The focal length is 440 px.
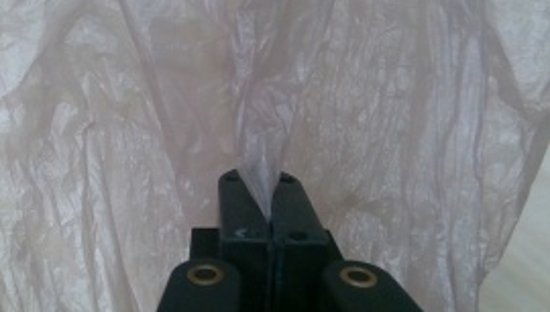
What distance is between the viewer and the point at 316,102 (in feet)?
0.574

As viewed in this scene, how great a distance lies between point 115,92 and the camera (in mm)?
170

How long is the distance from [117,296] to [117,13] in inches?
4.38

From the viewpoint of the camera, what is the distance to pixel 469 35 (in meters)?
0.187

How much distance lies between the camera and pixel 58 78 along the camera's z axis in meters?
0.169

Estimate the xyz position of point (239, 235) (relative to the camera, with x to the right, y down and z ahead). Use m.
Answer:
(-0.007, 0.014, 0.079)

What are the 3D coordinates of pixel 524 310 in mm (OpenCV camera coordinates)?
(89, 56, 172)

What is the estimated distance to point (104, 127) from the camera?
0.167 m

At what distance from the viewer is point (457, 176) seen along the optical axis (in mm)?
176

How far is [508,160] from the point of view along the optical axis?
181 millimetres

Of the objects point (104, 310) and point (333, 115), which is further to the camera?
point (333, 115)

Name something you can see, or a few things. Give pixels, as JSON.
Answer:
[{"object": "bag", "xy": [257, 78]}]

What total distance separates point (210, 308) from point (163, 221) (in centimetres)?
10.5

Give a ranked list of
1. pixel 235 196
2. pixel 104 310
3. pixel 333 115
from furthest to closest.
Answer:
1. pixel 333 115
2. pixel 104 310
3. pixel 235 196

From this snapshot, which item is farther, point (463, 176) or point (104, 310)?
point (463, 176)

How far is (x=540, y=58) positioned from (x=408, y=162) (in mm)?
68

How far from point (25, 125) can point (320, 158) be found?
0.117 metres

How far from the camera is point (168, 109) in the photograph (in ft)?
0.551
